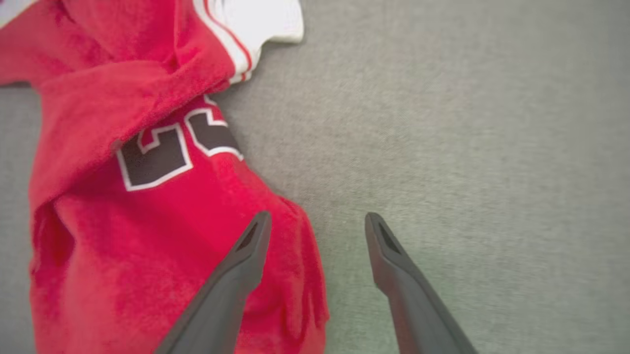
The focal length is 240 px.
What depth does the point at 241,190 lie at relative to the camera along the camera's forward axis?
120 mm

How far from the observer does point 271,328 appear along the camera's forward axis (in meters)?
0.12

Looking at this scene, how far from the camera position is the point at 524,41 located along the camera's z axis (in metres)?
0.17

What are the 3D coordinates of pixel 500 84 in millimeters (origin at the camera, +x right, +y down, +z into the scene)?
(123, -61, 154)

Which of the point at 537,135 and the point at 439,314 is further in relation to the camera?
the point at 537,135

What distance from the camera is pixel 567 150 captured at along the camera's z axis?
14.5cm

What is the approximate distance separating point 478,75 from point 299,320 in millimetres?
184

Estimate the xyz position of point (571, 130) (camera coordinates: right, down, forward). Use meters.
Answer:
(0.168, -0.031, 0.150)

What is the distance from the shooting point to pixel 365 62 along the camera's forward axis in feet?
0.50

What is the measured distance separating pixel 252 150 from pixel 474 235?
13.4 cm

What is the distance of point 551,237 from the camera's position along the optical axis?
0.13 metres

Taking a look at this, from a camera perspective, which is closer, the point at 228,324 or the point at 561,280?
the point at 228,324

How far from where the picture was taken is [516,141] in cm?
14.4

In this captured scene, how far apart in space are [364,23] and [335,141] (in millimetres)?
89

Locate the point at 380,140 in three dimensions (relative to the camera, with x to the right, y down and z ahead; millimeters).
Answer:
(39, -21, 142)

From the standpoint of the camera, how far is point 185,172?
0.418 feet

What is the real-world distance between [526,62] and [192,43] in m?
0.21

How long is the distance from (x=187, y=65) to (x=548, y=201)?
0.695ft

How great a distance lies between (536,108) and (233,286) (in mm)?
202

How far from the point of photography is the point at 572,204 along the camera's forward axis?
0.14m

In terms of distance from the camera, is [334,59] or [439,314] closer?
[439,314]
